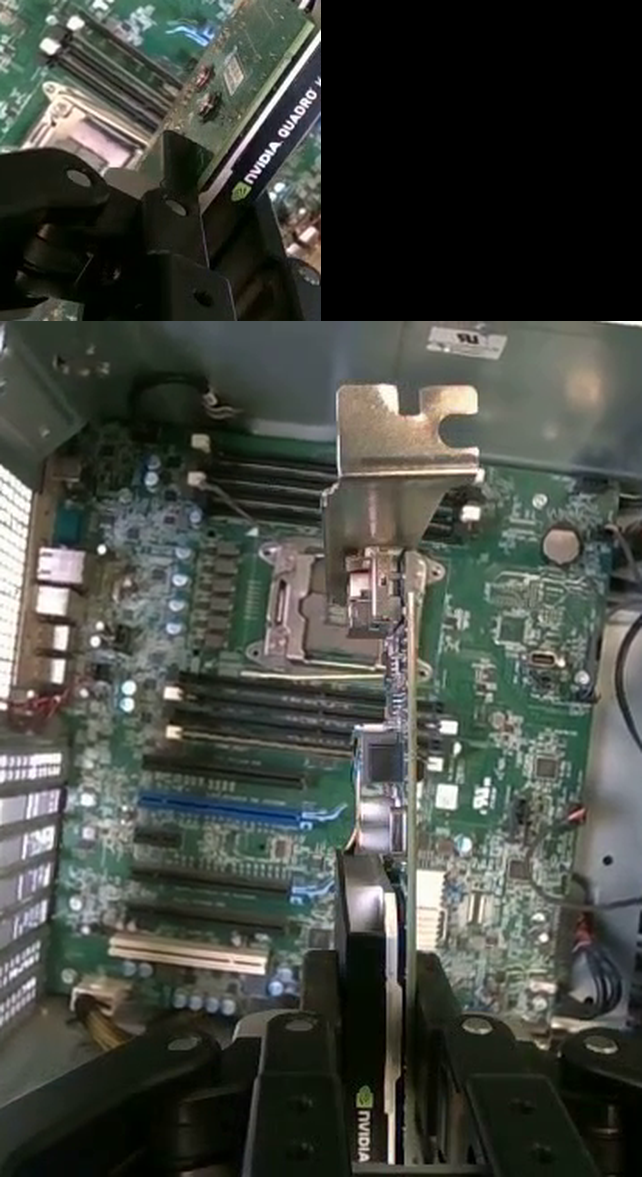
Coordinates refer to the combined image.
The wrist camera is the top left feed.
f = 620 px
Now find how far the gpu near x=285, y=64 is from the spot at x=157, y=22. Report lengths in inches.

9.9

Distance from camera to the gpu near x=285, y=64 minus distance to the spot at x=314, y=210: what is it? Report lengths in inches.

-11.6

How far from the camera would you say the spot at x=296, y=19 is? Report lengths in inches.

5.1

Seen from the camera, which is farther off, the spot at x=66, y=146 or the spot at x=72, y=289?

spot at x=66, y=146

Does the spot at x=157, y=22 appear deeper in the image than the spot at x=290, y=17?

Yes.

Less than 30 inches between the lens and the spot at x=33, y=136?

Yes.

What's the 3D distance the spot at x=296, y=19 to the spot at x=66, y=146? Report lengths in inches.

11.4

